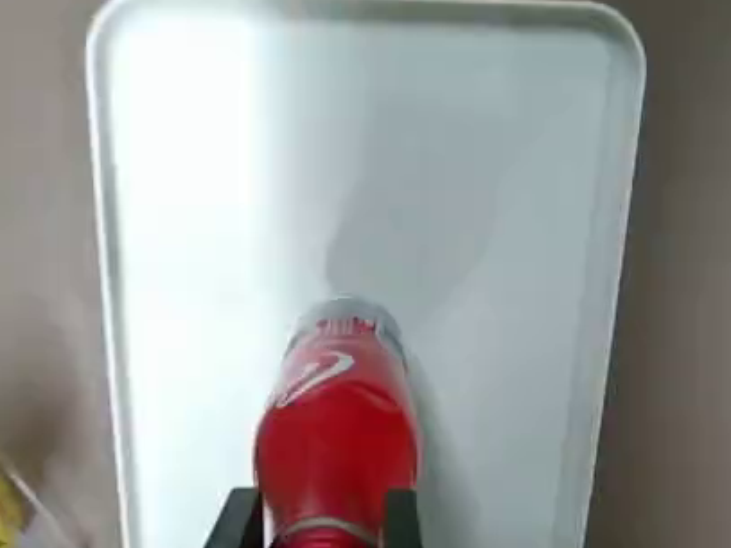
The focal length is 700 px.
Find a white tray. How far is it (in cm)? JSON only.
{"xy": [503, 220], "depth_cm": 37.2}
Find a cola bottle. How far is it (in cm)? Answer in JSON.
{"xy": [336, 408], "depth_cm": 20.6}
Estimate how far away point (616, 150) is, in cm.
36.5
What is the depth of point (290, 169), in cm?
35.8
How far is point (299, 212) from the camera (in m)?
0.364
